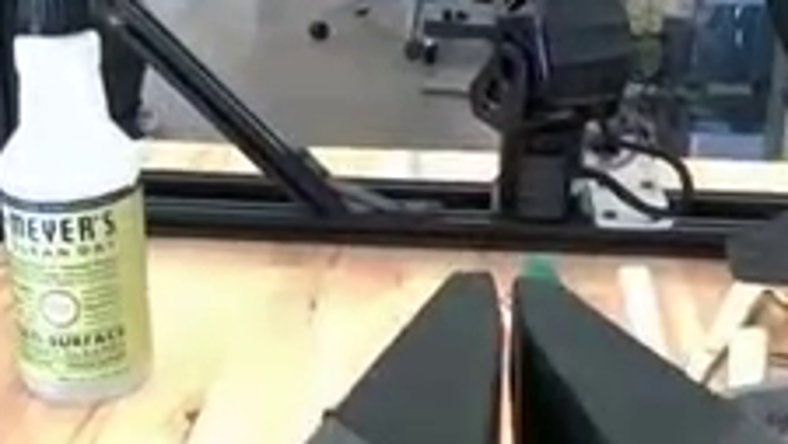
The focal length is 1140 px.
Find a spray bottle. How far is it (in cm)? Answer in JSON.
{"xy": [68, 173], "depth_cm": 53.1}
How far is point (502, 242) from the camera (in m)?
0.74
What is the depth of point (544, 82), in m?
0.70
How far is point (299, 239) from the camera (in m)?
0.76
